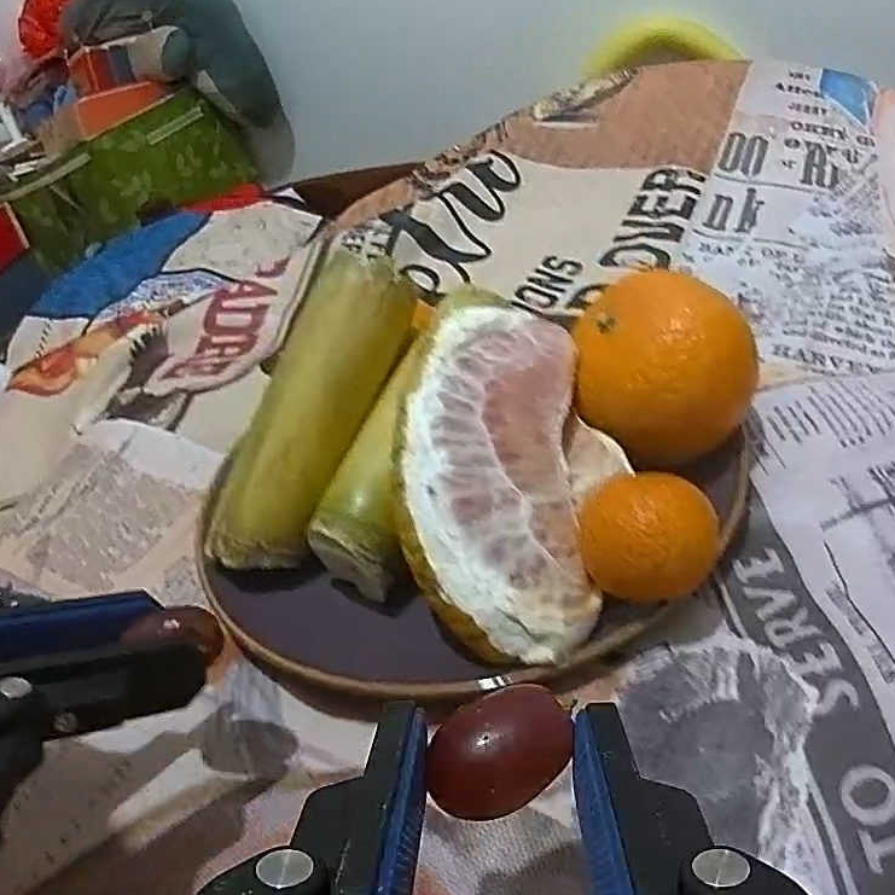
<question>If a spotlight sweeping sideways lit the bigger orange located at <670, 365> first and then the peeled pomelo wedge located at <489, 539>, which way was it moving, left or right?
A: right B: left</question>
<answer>B</answer>
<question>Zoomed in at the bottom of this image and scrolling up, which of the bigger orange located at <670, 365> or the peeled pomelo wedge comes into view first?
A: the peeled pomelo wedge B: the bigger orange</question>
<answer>A</answer>
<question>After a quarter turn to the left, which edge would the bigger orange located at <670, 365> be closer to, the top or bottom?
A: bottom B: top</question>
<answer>B</answer>
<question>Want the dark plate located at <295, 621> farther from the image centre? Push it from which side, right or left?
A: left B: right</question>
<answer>B</answer>
